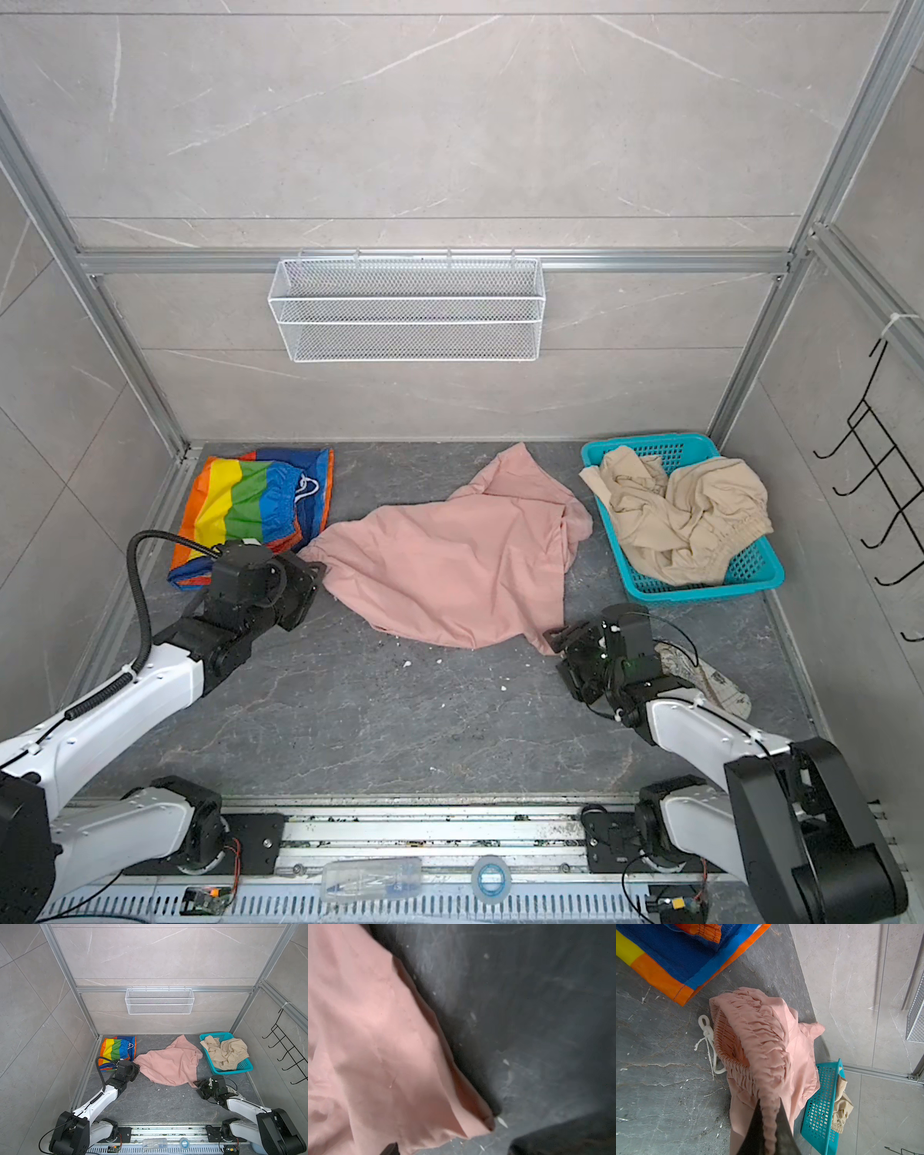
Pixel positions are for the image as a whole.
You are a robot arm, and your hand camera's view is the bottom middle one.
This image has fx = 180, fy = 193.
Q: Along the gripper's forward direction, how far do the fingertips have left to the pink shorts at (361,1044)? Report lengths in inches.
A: 3.1 in ahead.
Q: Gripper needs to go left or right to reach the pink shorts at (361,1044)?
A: I'd say left.
